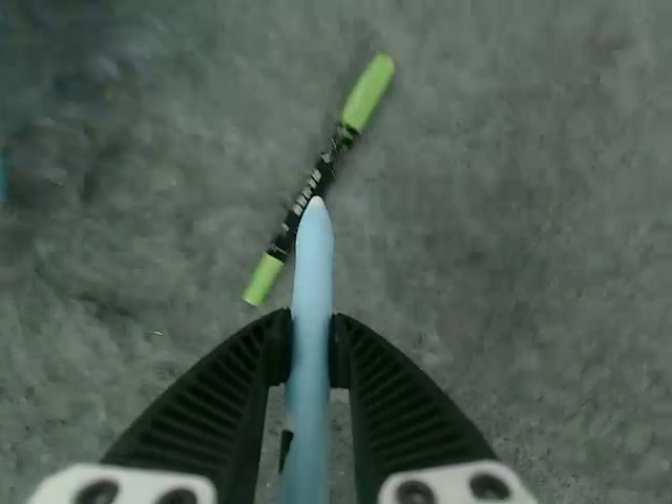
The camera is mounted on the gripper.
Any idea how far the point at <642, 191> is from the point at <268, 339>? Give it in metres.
It comes to 0.251 m.

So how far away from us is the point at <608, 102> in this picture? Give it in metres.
Roughly 0.268 m.

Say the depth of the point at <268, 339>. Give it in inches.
Roughly 4.6 in from the viewpoint.

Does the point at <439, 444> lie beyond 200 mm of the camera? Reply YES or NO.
NO

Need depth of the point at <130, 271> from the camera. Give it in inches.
Depth: 8.7 in.

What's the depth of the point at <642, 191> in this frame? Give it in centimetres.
That's 27.3 cm.

